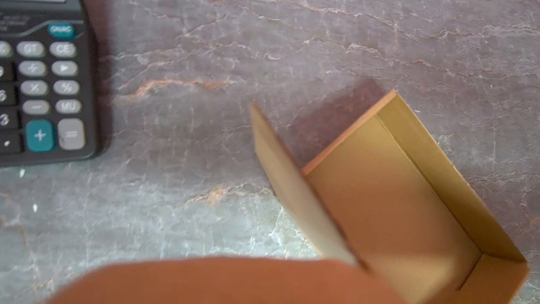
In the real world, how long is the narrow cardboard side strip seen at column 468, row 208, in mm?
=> 189 mm
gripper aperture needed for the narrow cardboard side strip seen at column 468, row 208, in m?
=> 0.031 m
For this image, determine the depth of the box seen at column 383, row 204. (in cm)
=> 23.0 cm
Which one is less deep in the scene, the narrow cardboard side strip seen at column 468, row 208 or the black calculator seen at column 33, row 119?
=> the black calculator
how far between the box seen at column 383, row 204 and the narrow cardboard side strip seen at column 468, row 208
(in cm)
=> 8.3 cm
